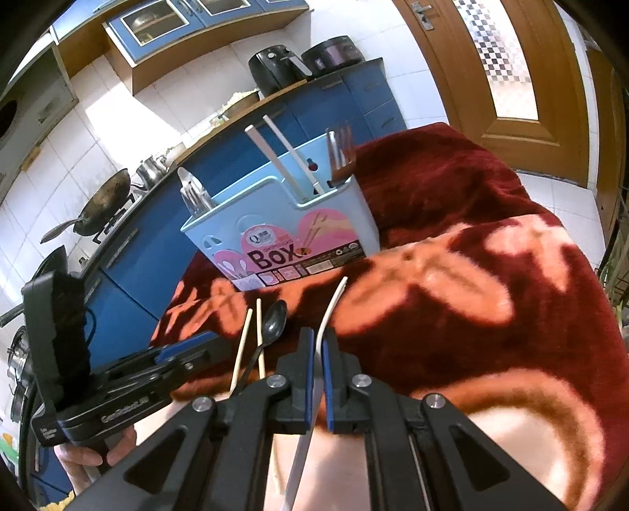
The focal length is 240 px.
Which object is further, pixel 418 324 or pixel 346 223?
pixel 346 223

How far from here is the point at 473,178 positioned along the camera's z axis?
20.8 centimetres

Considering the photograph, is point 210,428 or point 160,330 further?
point 160,330

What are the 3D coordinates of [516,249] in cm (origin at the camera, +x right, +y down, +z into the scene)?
(15.6, -1.8, 13.8)

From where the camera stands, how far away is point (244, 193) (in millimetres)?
190

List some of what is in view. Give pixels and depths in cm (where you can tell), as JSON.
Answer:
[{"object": "white plastic fork", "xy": [332, 305]}, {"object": "light-blue utensil box", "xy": [283, 236], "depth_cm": 21.8}]

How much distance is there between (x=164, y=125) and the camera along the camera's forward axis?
0.848 metres

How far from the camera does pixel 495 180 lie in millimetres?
191

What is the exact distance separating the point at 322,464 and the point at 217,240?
8.85 inches

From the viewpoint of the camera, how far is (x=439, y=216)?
227 millimetres

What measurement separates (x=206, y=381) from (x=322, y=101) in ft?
3.422

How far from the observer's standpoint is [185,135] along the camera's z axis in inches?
36.88

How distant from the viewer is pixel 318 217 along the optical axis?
20.2cm

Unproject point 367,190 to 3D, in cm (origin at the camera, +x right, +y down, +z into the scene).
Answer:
(7.0, -11.1, 30.4)

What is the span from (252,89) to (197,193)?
4.144ft

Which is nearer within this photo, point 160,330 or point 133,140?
point 160,330

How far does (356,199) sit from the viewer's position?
201 mm

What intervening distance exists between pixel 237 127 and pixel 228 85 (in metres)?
0.675
